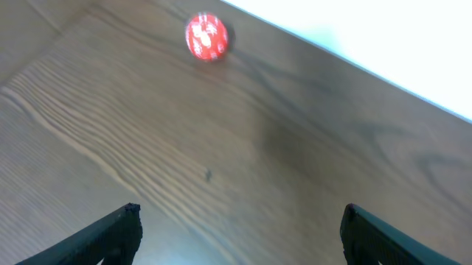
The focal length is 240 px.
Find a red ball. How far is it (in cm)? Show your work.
Pixel: (205, 29)
Edge pixels: (186, 36), (228, 36)
Apparent size = 228 - 186 = 42 px
Actual size ~ 6.6 cm
Distance from the camera = focal length * actual size / apparent size = 240 * 6.6 / 42 = 37.7 cm
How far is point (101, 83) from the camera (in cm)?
38.3
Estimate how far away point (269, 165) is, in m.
0.34
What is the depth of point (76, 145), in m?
0.35
